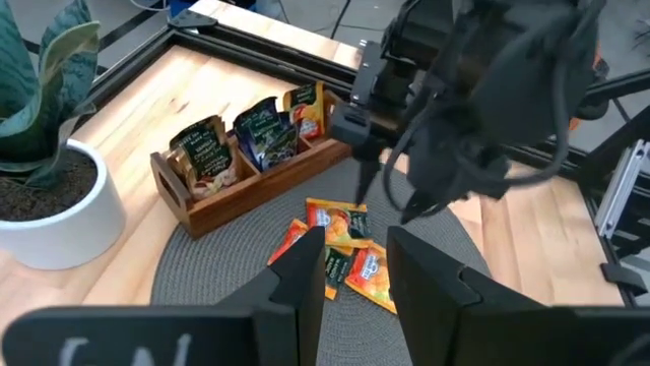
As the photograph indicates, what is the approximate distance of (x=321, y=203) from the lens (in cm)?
39.9

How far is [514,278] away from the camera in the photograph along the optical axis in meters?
0.406

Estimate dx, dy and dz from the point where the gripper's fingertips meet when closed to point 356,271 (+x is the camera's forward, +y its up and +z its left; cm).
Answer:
(24.5, -7.4, -2.1)

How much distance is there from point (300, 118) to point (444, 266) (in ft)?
1.209

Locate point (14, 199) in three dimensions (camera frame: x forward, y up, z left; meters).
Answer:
(0.251, -0.011, 0.241)

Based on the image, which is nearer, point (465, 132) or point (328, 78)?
point (465, 132)

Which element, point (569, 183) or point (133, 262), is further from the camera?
point (569, 183)

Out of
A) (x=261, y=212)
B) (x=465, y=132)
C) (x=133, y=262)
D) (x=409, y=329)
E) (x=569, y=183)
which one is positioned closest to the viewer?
(x=409, y=329)

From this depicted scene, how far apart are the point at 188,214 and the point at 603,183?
623 millimetres

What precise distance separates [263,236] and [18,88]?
0.229 meters

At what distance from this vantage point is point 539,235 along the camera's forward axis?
46.3cm

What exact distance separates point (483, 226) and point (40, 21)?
235.5 centimetres

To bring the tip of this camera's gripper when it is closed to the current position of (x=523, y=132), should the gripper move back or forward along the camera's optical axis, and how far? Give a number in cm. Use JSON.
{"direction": "forward", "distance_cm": 9.6}

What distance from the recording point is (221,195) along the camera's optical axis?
32.0 cm

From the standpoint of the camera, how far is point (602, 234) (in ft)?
1.625

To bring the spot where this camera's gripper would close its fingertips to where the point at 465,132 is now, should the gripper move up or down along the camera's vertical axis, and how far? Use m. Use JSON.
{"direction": "up", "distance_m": 0.055}

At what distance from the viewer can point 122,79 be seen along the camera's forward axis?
43.8 cm

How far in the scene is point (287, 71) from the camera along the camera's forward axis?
0.531 metres

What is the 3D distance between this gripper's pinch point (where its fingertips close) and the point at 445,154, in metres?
0.156

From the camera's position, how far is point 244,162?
351 millimetres

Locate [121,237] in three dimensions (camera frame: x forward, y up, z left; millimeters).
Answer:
(321, -51, 203)

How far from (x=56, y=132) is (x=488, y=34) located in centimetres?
27.7

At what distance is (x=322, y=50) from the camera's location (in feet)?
2.037

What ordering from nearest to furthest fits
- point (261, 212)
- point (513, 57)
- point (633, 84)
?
1. point (513, 57)
2. point (261, 212)
3. point (633, 84)

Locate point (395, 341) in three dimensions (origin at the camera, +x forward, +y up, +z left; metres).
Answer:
(0.322, -0.152, -0.067)

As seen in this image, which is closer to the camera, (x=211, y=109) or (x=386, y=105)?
(x=211, y=109)

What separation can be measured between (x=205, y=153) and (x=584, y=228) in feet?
1.802
